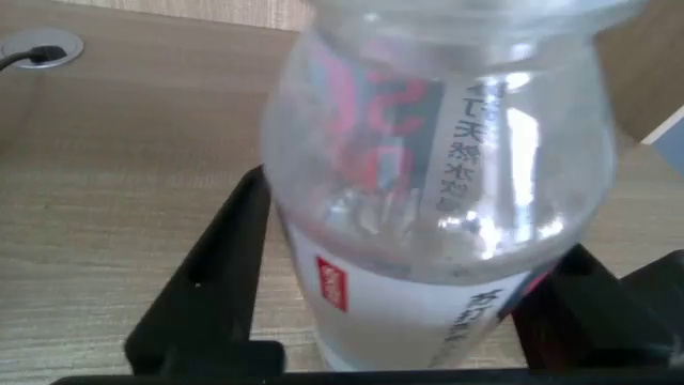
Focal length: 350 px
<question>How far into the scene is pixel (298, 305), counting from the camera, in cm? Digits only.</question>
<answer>19.4</answer>
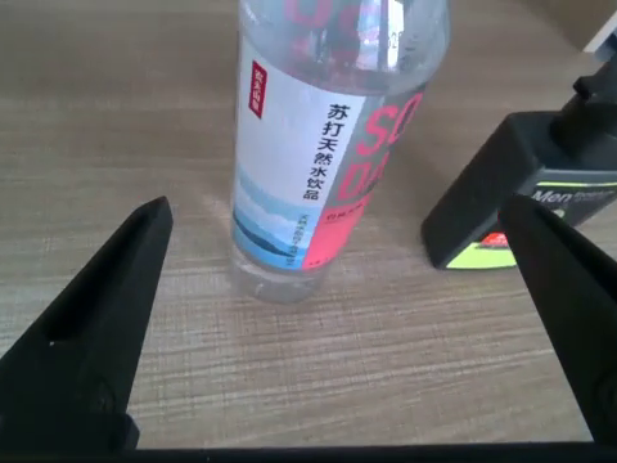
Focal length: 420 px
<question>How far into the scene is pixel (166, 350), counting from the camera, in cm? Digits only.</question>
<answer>20.9</answer>
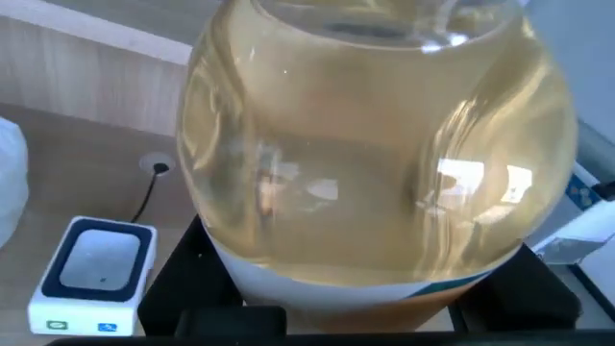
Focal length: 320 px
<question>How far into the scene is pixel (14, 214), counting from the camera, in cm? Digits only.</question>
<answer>39.6</answer>
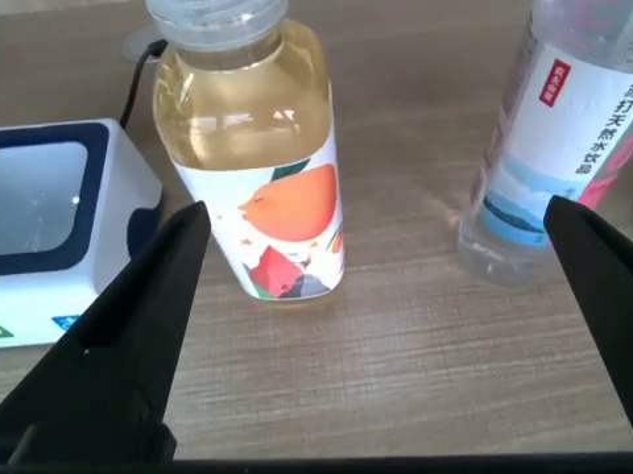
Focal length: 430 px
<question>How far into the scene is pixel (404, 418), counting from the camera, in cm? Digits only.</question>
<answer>21.9</answer>
